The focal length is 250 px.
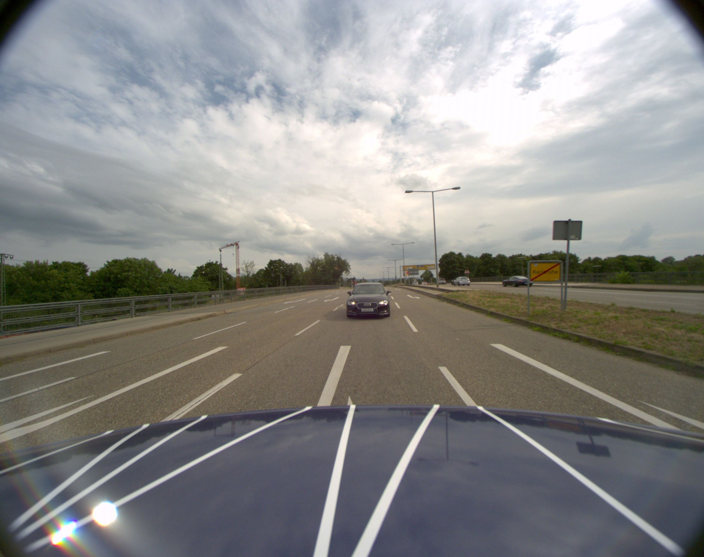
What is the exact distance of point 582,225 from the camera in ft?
25.0

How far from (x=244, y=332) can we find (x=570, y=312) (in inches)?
430

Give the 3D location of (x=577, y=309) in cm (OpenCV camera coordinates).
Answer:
(762, 95, 840)

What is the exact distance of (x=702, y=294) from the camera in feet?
46.3

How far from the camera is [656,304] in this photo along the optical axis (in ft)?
33.1

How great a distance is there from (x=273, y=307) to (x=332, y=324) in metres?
9.15

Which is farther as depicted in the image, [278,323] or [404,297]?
[404,297]

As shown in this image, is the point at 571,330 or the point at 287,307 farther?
the point at 287,307

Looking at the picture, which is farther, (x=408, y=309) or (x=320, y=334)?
(x=408, y=309)

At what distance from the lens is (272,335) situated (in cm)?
796

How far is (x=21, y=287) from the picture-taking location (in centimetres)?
5528

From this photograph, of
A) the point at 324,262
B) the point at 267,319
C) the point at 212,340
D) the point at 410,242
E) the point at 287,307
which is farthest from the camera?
the point at 324,262

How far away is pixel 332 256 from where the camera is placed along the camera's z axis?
6856 centimetres

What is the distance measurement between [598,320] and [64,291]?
91.0m

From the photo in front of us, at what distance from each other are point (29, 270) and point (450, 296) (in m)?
89.6

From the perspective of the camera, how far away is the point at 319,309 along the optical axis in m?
14.5

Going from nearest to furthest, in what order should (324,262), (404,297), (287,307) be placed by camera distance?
(287,307) → (404,297) → (324,262)

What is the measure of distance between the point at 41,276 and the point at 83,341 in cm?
8091

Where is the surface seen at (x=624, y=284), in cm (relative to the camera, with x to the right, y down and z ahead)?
(2380, 33, 2175)

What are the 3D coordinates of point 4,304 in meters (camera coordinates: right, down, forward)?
(-75.11, 4.98, 53.26)

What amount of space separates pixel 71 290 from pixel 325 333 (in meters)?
86.3

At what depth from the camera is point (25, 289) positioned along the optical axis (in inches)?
2132

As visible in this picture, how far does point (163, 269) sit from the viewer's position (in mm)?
70367
